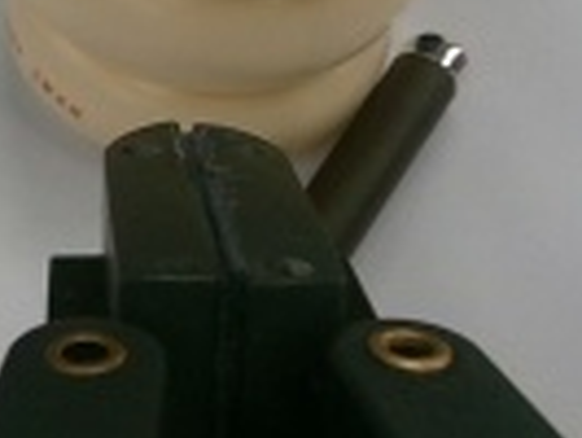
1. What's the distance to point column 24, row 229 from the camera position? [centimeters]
around 23.2 centimeters
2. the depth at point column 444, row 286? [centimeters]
around 25.0 centimeters
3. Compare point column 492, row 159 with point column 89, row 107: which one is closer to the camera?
point column 89, row 107
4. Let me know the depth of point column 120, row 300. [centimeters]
around 8.1 centimeters
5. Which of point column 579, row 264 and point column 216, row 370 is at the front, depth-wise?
point column 216, row 370
